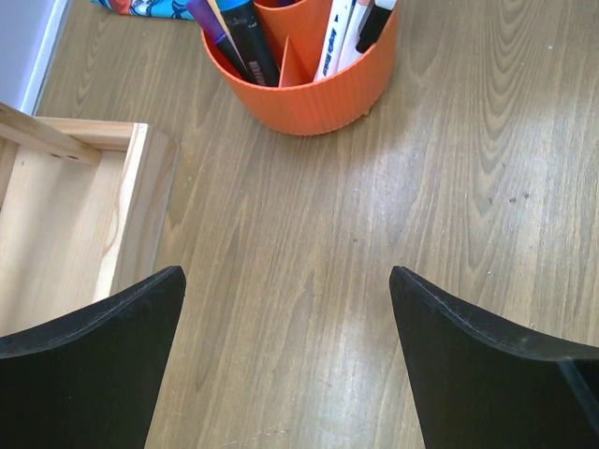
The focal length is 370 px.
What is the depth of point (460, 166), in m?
0.309
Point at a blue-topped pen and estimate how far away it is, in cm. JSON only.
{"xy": [240, 14], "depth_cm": 23.5}
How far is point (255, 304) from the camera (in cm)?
33.4
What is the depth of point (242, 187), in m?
0.358
